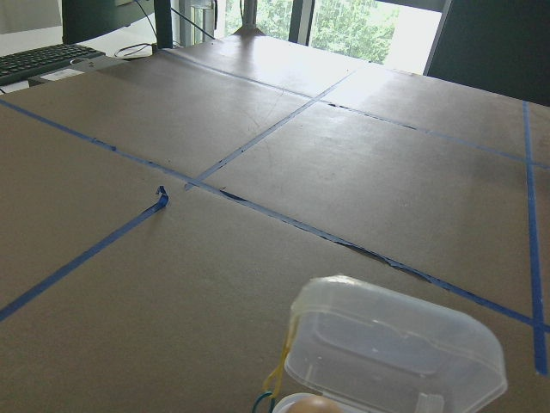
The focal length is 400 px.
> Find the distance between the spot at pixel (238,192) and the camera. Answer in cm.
Maybe 50 cm.
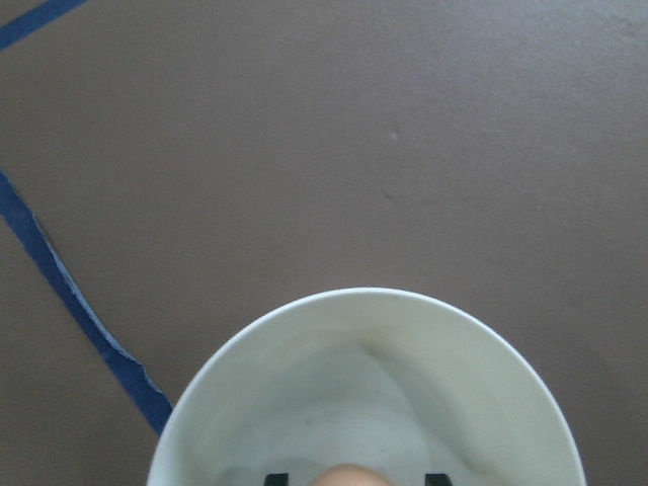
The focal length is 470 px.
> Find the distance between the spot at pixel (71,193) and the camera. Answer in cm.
Maybe 19 cm.
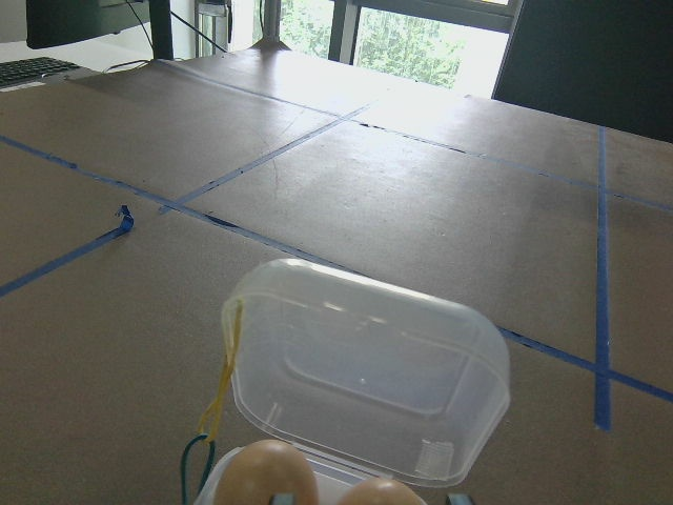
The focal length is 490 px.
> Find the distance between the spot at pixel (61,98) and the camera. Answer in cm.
Maybe 71 cm.
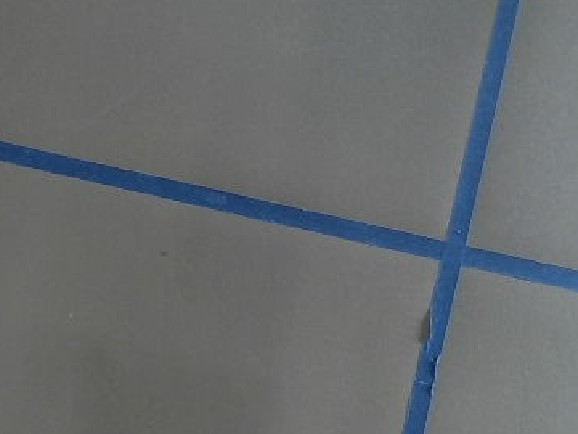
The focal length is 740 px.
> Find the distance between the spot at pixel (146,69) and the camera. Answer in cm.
Maybe 38 cm.
